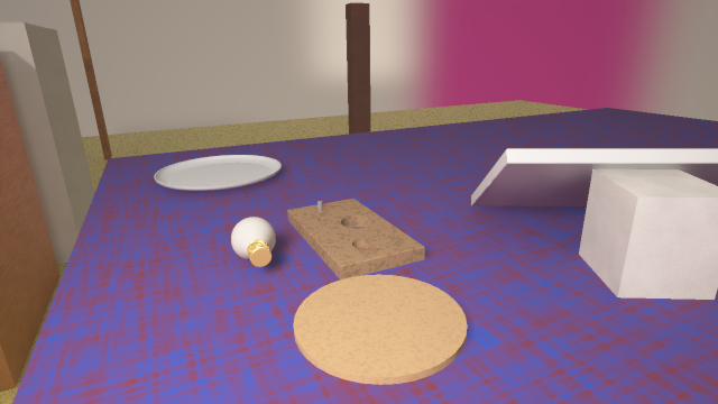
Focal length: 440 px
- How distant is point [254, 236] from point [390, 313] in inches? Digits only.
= 4.2
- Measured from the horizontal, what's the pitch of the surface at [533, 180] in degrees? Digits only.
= 32
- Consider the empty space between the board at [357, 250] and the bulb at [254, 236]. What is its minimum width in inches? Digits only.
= 1.0
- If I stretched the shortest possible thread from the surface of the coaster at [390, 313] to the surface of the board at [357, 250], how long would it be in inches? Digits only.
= 0.2
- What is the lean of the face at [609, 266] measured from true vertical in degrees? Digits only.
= 0
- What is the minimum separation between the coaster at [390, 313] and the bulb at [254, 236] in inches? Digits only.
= 1.6
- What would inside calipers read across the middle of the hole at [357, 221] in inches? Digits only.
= 1.0
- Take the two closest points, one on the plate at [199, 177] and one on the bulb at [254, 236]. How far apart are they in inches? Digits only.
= 5.6
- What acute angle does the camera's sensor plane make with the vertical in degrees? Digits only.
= 20
